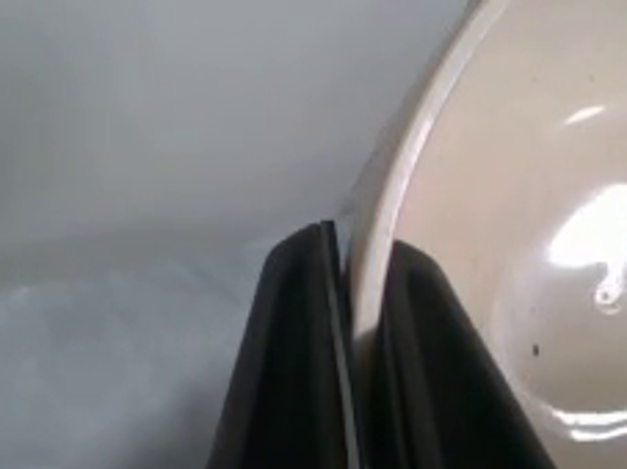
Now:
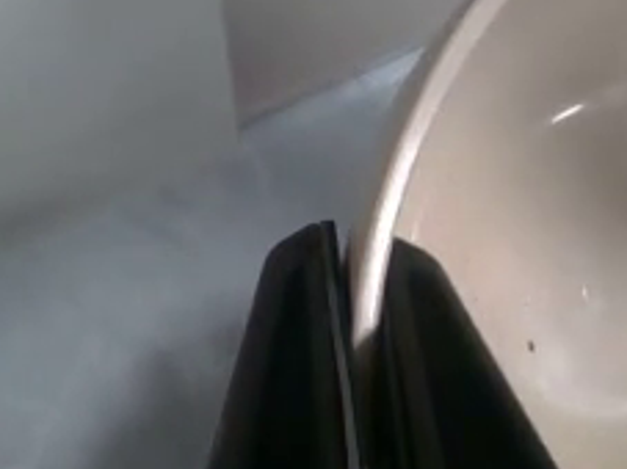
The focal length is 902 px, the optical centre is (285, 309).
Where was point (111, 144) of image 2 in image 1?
[239, 192]
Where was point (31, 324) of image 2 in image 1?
[90, 341]
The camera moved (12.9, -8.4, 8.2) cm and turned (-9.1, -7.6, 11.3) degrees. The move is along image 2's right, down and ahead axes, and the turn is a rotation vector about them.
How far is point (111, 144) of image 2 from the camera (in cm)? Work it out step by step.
In image 1: (239, 192)
Lens distortion: small
Without the rotation = (239, 192) rotated by (9.1, 7.6, -11.3) degrees = (321, 43)
Shift in x = 321 − 111 = 210 px
Pixels from centre = 321 − 285 = 36 px
Depth = (focal length × move right − pixels from centre × move ahead) / shift = (902 × 12.9 − 36 × 8.2) / 210 = (11635.8 − 295.2) / 210 = 11340.6 / 210 = 54.0 cm
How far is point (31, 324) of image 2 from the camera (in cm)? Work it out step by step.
In image 1: (90, 341)
Lens distortion: small
Without the rotation = (90, 341) rotated by (9.1, 7.6, -11.3) degrees = (207, 224)
Shift in x = 207 − 31 = 176 px
Pixels from centre = 207 − 285 = -78 px
Depth = (focal length × move right − pixels from centre × move ahead) / shift = (902 × 12.9 − (-78) × 8.2) / 176 = (11635.8 − (-639.6)) / 176 = 12275.4 / 176 = 69.7 cm
